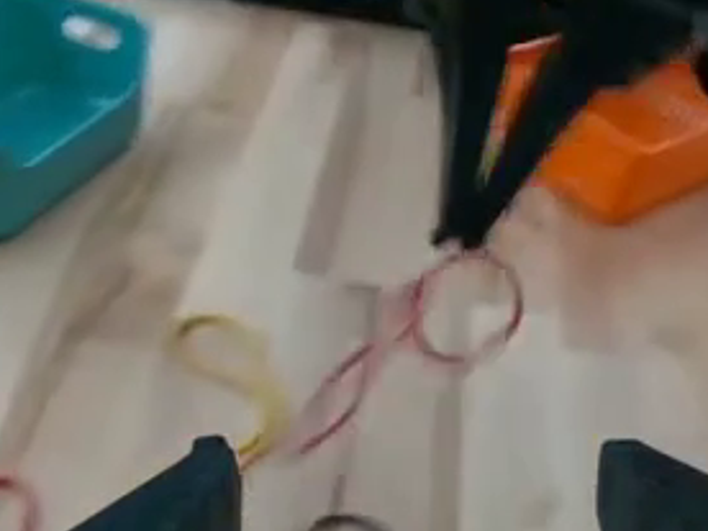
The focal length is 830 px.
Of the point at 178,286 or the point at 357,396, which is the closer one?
the point at 357,396

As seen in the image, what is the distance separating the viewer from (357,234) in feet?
1.407

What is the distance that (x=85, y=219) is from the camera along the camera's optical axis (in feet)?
1.356

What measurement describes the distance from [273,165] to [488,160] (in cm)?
23.8

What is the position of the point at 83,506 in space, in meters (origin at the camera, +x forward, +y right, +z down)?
(0.292, -0.097, 0.087)

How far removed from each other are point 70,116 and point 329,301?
7.90 inches

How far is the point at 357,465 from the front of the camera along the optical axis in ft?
1.048

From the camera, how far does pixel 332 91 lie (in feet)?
1.756

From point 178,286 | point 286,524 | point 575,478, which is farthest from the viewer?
point 178,286

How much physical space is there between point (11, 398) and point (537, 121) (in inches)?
8.98

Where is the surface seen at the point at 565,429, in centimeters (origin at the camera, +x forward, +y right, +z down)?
(34.5, 8.9, 6.9)

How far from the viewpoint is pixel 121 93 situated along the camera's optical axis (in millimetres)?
475

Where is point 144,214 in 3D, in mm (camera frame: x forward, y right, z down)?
(422, -106, -25)

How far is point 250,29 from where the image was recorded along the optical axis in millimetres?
587

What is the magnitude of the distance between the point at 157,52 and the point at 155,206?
0.537 ft

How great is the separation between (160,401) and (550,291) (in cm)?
19.7

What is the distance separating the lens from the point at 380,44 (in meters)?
0.592

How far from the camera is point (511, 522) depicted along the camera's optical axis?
307 mm

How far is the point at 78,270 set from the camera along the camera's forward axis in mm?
385

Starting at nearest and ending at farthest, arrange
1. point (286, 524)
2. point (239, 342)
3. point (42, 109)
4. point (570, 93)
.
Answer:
point (570, 93)
point (286, 524)
point (239, 342)
point (42, 109)

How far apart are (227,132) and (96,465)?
0.775 ft

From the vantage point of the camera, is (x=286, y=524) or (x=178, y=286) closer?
(x=286, y=524)

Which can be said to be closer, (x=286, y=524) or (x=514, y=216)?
(x=286, y=524)
